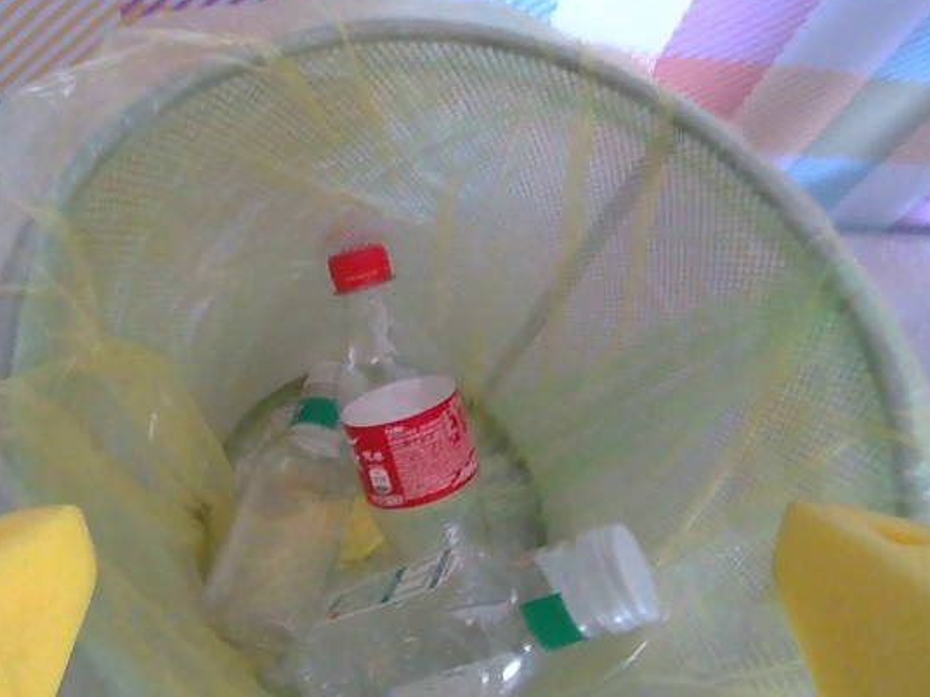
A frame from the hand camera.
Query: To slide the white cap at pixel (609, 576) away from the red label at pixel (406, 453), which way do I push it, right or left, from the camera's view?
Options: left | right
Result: right
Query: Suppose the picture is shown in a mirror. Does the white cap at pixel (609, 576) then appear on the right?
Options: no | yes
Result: no
